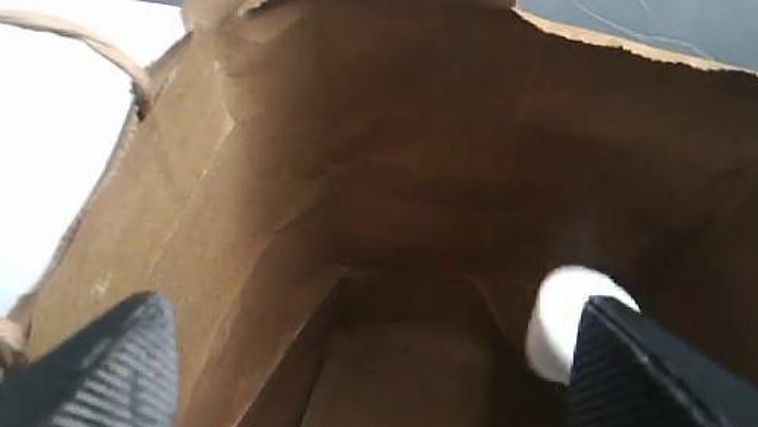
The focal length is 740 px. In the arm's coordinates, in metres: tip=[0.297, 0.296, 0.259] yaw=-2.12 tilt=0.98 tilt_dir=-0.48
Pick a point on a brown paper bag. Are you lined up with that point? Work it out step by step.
Brown paper bag: at (380, 193)
Where the gripper would land if it went straight down: below the image
Gap right in the image ≈ -0.005 m
Gap up in the image ≈ 0.131 m
Image right, in the arm's axes = (cos(yaw), sin(yaw)) = (cos(-2.12), sin(-2.12)) = (-0.522, -0.853)
Image up, in the arm's axes = (-sin(yaw), cos(yaw)) = (0.853, -0.522)
Move = gap right · image right + gap up · image up = -0.005 · (-0.522, -0.853) + 0.131 · (0.853, -0.522) = (0.114, -0.064) m
New position = tip + move = (0.297, 0.296) + (0.114, -0.064) = (0.411, 0.232) m
Distance to move = √(0.114² + (-0.064)²) = 0.131 m
Lined up (within 0.02 m)? 0.131 ≥ 0.02, so no
